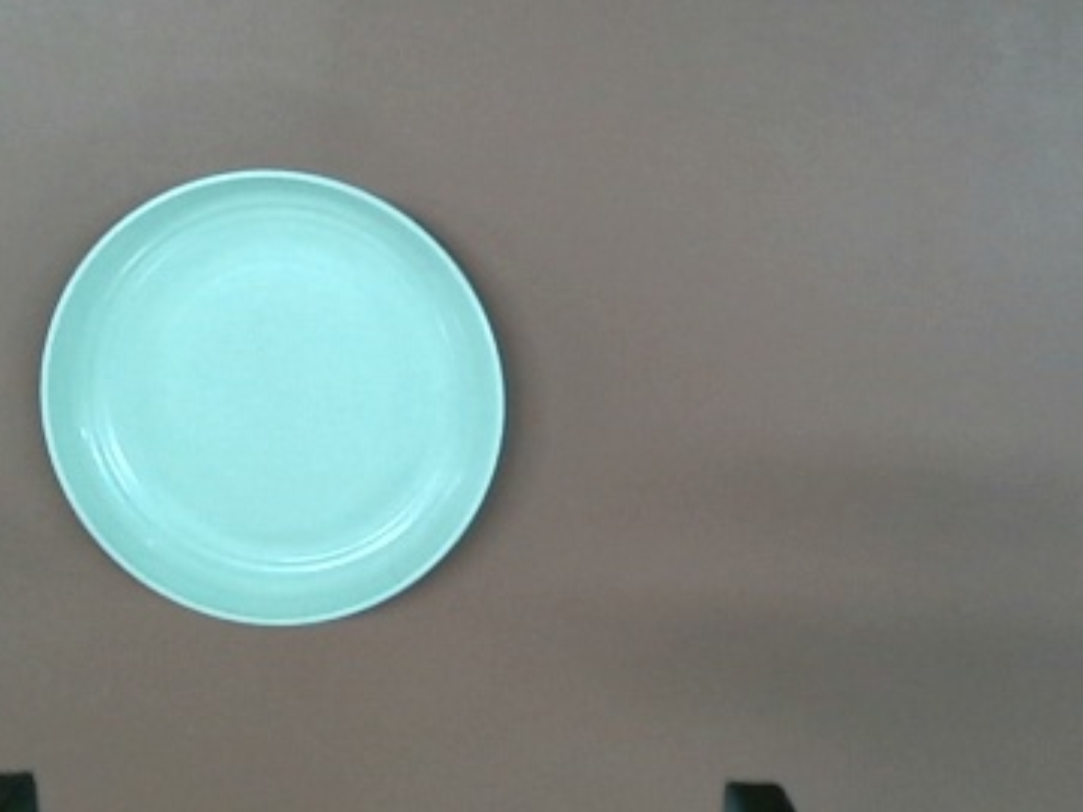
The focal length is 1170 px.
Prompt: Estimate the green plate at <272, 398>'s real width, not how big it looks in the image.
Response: roughly 201 millimetres

